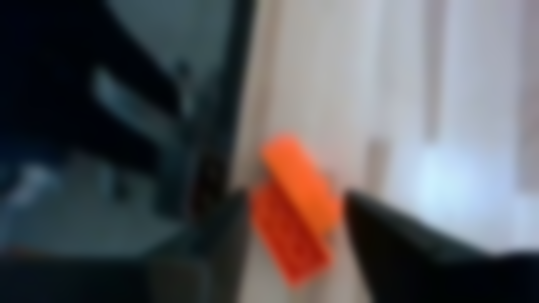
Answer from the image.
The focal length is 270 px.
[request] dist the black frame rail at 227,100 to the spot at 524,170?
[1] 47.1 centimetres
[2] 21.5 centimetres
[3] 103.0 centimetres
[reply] [2]
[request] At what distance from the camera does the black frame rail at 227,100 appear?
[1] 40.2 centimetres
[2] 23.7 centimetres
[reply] [2]
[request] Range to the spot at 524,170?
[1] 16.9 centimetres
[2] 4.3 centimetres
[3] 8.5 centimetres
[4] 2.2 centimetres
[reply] [1]
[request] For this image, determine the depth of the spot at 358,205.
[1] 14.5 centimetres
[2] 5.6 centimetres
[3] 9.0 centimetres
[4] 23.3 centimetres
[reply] [3]
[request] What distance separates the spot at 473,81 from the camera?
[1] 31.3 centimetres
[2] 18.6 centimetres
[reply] [2]
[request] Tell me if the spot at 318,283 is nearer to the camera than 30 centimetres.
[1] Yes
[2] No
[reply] [1]
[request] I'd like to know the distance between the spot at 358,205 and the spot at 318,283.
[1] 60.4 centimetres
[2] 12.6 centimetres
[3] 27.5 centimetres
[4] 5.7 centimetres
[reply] [2]
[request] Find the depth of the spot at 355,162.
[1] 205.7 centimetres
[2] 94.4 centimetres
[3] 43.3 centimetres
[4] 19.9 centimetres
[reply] [4]
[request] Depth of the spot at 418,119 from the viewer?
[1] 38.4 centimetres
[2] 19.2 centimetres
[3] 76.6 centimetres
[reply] [2]
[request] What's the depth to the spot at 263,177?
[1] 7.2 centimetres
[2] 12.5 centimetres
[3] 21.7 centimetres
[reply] [3]
